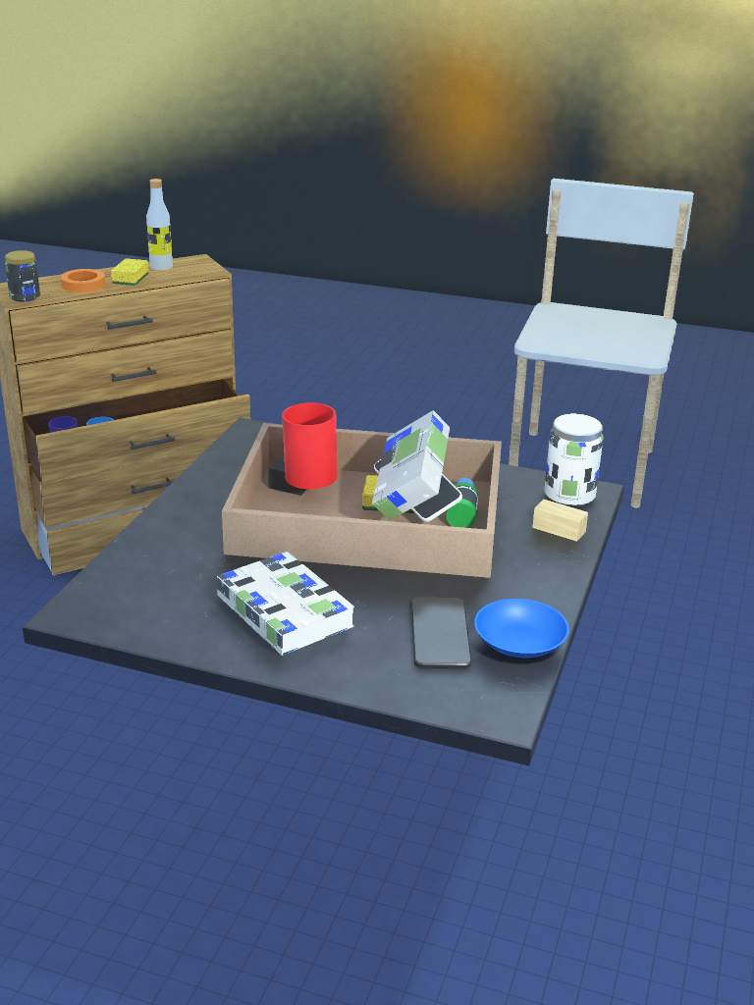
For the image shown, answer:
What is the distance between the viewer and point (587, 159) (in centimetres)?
481.9

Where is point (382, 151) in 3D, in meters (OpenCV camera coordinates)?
(0.022, -1.441, 5.040)

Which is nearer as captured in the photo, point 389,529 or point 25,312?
point 389,529

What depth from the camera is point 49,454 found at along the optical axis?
3090mm

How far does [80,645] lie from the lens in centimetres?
165.0

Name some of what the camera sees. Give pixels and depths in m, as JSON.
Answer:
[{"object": "box", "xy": [411, 465], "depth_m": 1.829}, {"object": "phone", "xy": [440, 633], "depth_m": 1.665}]

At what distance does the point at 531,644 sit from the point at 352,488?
0.493m

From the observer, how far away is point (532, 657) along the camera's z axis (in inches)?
63.39

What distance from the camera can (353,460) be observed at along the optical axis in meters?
2.065

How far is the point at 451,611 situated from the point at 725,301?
11.809 ft

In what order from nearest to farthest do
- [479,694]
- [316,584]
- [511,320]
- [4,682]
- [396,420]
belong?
[479,694], [316,584], [4,682], [396,420], [511,320]

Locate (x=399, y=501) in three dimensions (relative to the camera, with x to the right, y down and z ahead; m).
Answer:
(0.033, -0.002, 1.824)

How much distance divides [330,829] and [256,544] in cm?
91.0

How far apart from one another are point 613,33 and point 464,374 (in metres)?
1.394

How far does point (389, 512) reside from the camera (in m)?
1.843

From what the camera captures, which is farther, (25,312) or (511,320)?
(511,320)

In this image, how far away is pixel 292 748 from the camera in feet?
8.900

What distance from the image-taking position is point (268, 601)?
1.679 metres
